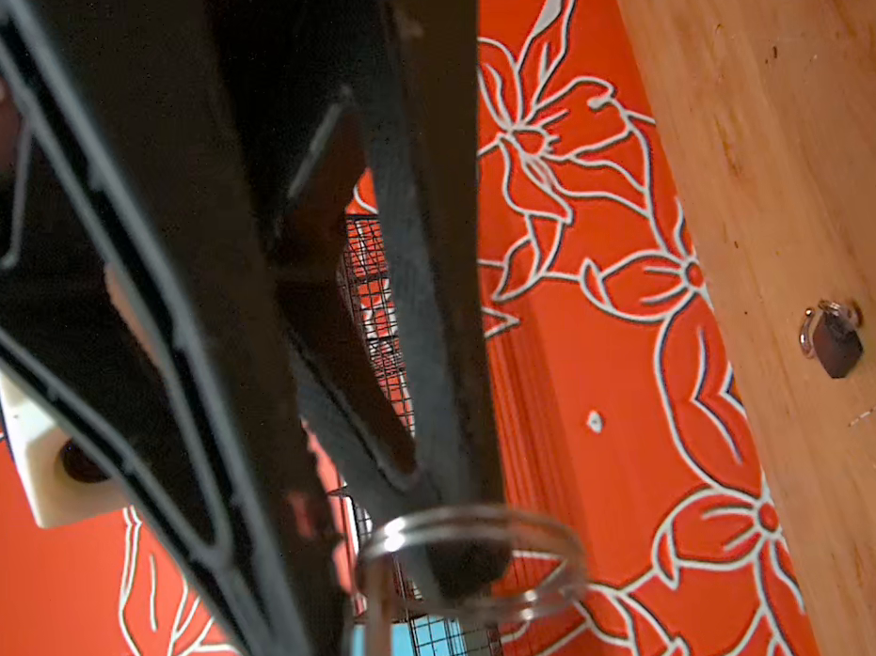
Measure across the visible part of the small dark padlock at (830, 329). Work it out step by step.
Physical size ≈ 4.3 cm
Edge pixels: (830, 301), (830, 376)
Size in the image = 376 − 301 = 75 px
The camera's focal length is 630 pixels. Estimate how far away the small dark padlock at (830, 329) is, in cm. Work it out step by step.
Depth = focal length × physical size ÷ size in the image = 630 × 4.3 ÷ 75 = 36.1 cm
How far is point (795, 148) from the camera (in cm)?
39.3
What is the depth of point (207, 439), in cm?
6.4
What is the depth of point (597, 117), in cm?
70.7
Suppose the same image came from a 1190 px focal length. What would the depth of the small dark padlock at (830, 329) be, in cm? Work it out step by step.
Depth = focal length × physical size ÷ size in the image = 1190 × 4.3 ÷ 75 = 68.2 cm
